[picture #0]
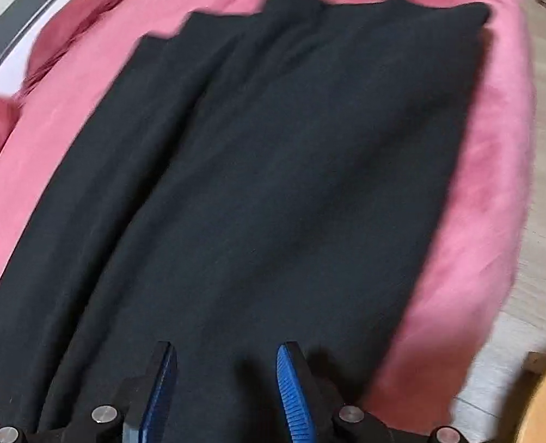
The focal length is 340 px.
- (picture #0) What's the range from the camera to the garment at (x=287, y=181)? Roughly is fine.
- 7 in
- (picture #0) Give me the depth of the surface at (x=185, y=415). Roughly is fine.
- 6 in
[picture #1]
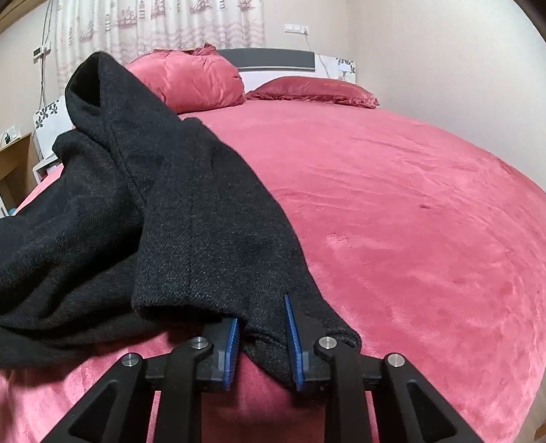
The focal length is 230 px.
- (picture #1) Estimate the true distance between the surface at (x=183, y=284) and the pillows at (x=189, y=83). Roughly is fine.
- 42 in
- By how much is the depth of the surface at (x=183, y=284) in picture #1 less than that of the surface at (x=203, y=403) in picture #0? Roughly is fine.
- 2 in
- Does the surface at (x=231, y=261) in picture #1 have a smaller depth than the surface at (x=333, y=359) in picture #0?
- yep
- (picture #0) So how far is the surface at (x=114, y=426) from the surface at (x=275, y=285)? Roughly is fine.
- 4 in
